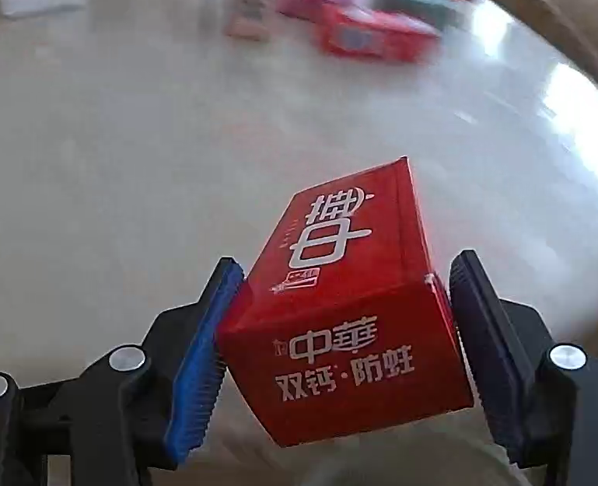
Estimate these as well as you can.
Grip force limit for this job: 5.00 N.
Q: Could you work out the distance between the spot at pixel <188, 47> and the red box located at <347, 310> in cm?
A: It's about 37.2 cm.
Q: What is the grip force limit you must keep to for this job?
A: The grip force limit for this job is 5.00 N.
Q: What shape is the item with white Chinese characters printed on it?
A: It is a rectangular box shape with flat sides and straight edges.
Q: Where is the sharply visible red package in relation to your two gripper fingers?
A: Between the two fingers
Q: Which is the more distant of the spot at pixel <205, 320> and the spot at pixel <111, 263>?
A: The spot at pixel <111, 263>.
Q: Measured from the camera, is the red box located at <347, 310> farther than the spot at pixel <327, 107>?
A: no
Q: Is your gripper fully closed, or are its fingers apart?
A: Fingers apart, around an item
